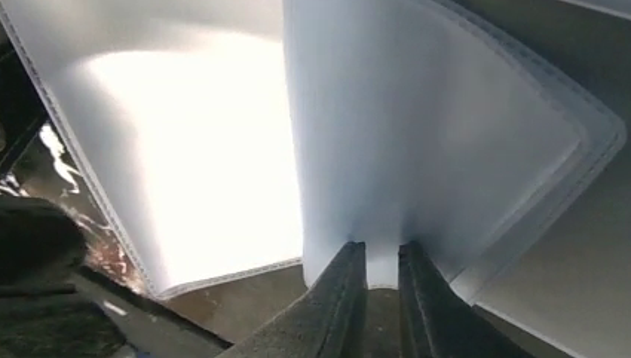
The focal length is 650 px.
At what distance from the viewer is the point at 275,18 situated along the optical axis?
0.113 meters

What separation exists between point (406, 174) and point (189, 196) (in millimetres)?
55

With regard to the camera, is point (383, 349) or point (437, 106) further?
point (383, 349)

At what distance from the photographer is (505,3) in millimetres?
89

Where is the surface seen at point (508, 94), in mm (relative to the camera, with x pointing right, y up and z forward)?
(30, 13, 98)

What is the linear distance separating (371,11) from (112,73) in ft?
0.185

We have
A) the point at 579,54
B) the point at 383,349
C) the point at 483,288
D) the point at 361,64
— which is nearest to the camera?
the point at 579,54

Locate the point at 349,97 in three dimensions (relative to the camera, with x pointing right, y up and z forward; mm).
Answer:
(6, 15, 116)

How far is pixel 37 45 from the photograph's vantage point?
124 millimetres

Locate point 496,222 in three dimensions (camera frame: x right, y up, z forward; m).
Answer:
(0.034, -0.008, 0.118)

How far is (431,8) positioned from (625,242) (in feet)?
0.178

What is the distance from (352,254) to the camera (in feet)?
0.438

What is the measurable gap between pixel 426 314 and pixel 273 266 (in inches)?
3.07

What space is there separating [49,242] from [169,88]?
38 millimetres

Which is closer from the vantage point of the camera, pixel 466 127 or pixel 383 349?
pixel 466 127

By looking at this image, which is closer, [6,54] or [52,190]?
[6,54]

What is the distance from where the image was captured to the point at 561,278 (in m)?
0.124

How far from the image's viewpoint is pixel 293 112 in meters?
0.127

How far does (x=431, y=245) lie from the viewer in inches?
5.16

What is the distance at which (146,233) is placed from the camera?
0.158 m

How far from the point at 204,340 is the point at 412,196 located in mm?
204

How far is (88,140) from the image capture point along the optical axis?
139 millimetres

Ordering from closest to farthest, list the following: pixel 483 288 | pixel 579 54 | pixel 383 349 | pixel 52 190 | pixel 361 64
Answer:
pixel 579 54 → pixel 361 64 → pixel 483 288 → pixel 383 349 → pixel 52 190
